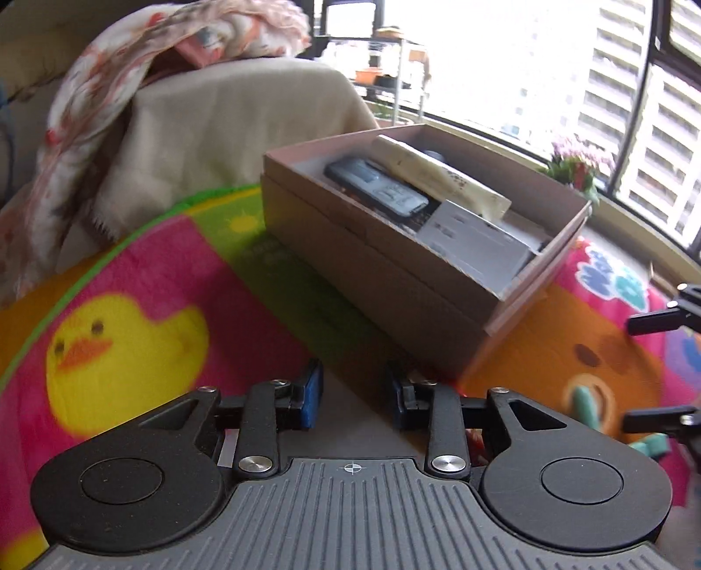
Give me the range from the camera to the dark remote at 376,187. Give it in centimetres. 24.7 cm
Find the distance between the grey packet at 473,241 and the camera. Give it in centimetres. 21.9 cm
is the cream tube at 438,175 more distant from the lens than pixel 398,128 nope
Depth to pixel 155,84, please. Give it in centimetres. 23.6 cm
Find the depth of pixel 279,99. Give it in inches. 12.1 in
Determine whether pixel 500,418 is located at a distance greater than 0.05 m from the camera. yep
